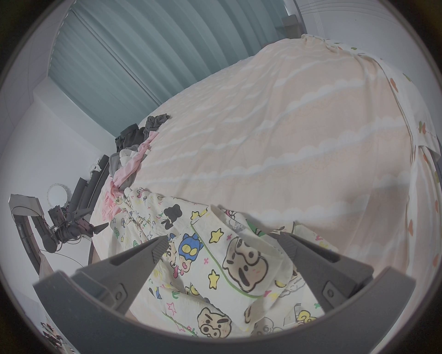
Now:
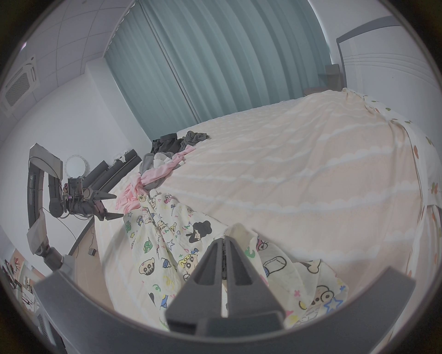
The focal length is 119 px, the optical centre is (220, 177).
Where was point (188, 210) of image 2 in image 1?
[158, 198]
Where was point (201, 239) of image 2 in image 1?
[173, 224]
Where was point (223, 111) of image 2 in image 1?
[183, 86]
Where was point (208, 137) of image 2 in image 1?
[168, 117]
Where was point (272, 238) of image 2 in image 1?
[240, 205]
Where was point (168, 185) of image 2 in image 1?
[140, 178]
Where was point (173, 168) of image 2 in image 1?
[141, 160]
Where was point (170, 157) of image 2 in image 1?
[136, 149]
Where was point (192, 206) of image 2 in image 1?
[163, 192]
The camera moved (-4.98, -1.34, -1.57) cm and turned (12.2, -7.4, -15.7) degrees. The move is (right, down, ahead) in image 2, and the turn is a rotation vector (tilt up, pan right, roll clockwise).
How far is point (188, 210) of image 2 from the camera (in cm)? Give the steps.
Match in image 1: (158, 198)
Lens distortion: too large to triangulate
Estimated depth ≈ 28.9 cm
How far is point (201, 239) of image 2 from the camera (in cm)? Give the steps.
Match in image 1: (173, 224)
Lens distortion: too large to triangulate
Estimated depth ≈ 20.7 cm
